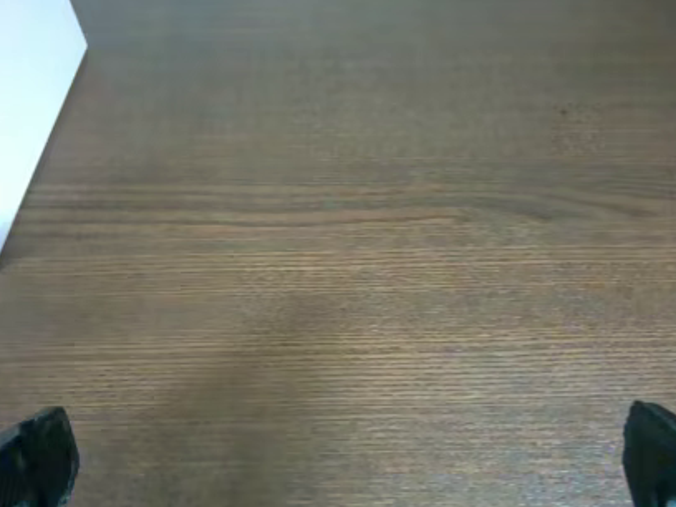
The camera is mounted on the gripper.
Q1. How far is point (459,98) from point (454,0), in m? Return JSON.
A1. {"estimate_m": 0.119}

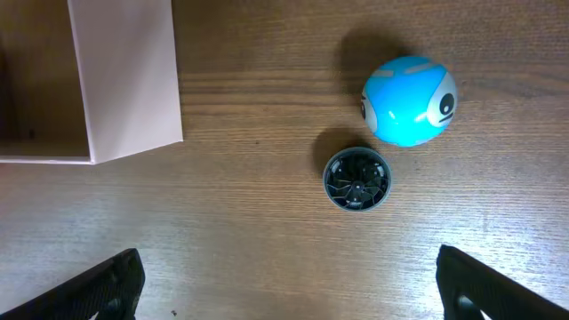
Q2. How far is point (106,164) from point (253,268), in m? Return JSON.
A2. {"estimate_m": 0.182}

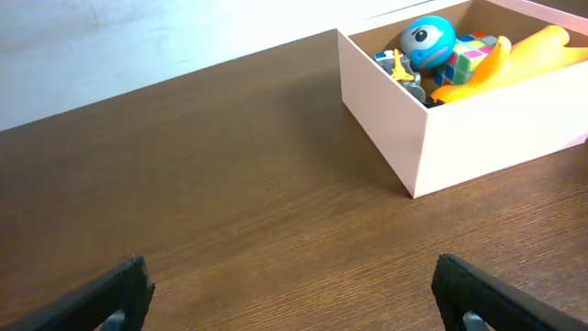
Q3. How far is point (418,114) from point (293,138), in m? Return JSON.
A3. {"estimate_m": 0.185}

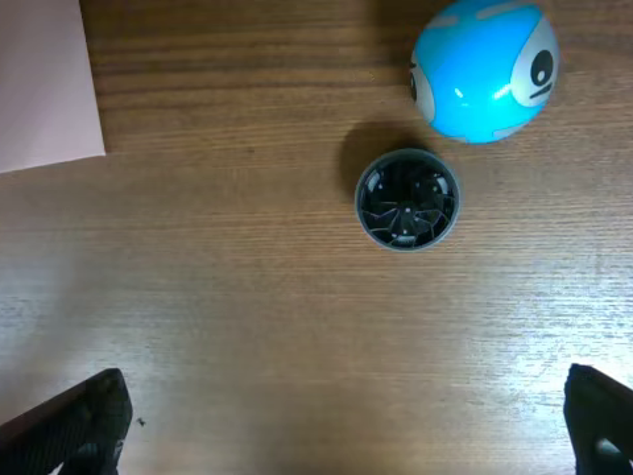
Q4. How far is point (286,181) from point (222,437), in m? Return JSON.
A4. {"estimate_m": 0.191}

